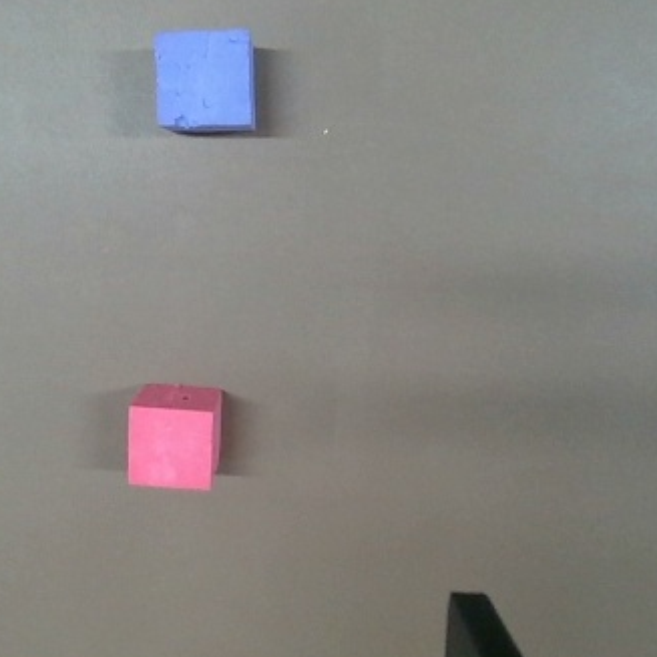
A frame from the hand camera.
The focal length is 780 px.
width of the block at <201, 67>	6.2 centimetres.
